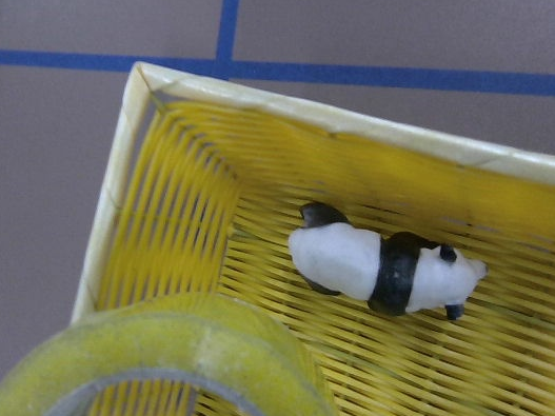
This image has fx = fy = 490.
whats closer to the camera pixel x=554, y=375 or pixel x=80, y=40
pixel x=554, y=375
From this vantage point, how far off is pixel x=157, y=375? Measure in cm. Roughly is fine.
12
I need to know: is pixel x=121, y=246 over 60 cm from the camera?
no
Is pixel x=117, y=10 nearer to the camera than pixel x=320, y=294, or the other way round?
pixel x=320, y=294
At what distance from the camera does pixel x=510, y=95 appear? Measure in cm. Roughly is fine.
26
